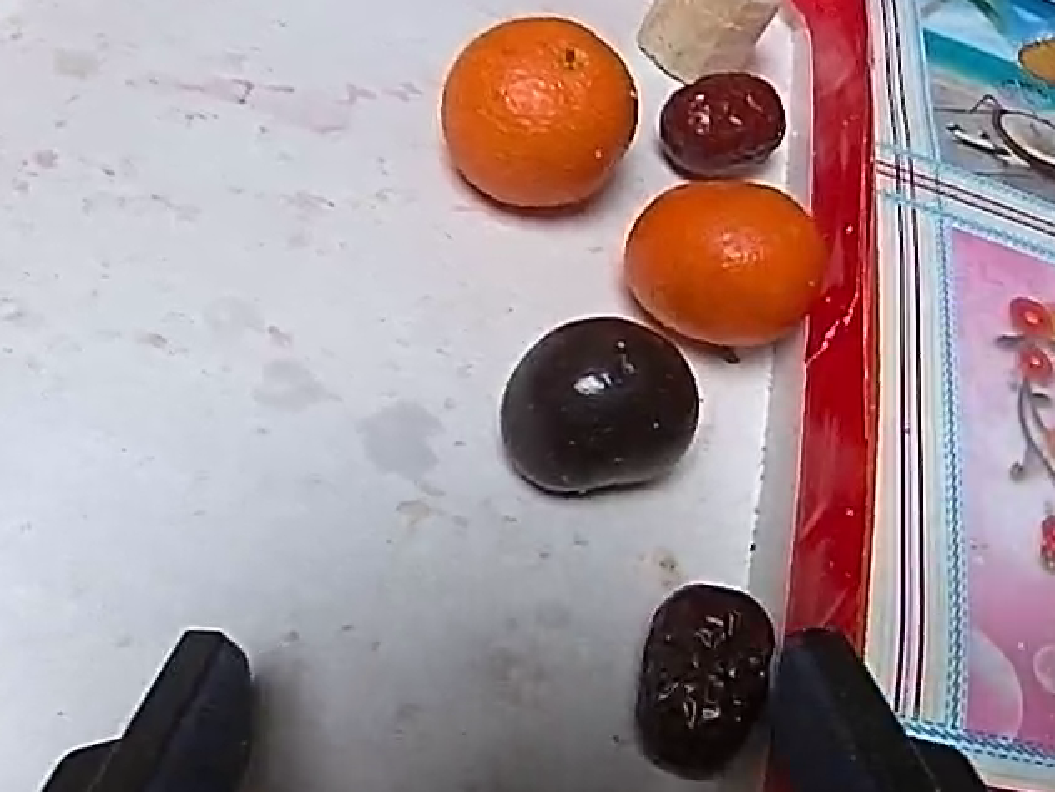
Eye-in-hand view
For a grab at the centre of this view, which way should the robot correct to get the red date near (725, 119), right or left?
(1) left (2) right
2
Of the right or left border of the picture, which does the red date near (725, 119) sit away from?
(1) left (2) right
1
If the arm drove the camera straight at either of the pale chunk or the wrinkled date near (698, 680) at the same speed, which would leave less time to stop before impact?
(1) the pale chunk (2) the wrinkled date
2
